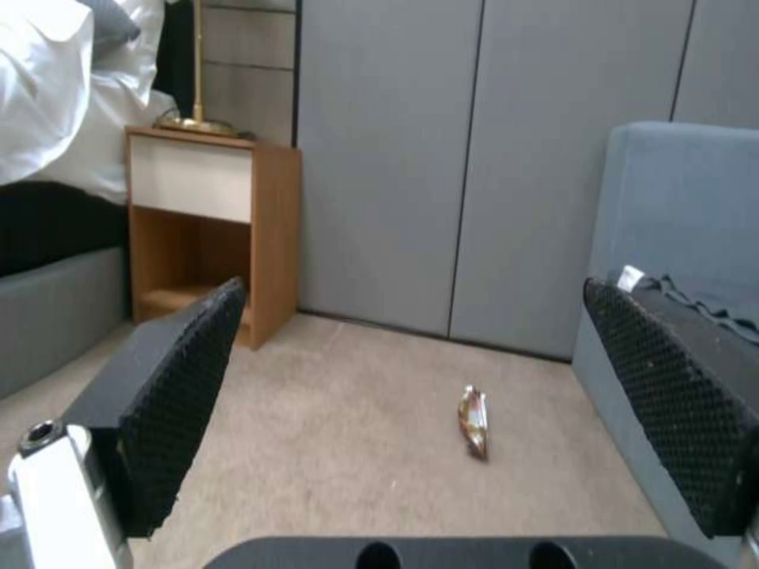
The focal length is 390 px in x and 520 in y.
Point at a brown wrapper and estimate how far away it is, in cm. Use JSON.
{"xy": [473, 410], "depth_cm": 90.1}
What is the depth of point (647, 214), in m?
0.982
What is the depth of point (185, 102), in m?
1.327
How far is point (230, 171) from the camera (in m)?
1.031
